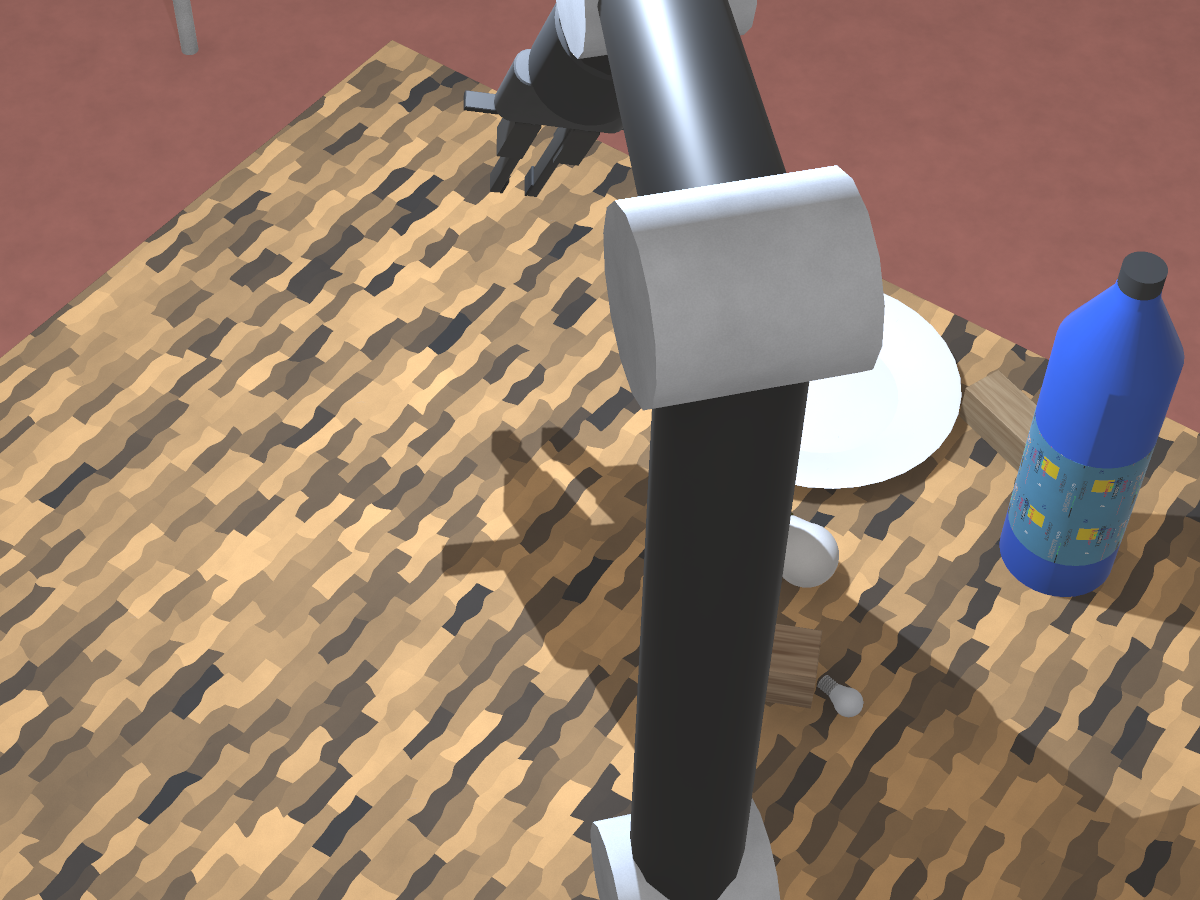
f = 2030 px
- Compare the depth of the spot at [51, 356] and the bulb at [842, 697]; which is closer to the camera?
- the bulb at [842, 697]
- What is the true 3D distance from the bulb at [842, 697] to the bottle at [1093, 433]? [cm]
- 26 centimetres
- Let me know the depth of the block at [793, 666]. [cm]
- 146 centimetres
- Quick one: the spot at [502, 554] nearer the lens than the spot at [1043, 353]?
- yes
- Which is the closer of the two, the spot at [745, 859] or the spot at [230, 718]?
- the spot at [745, 859]
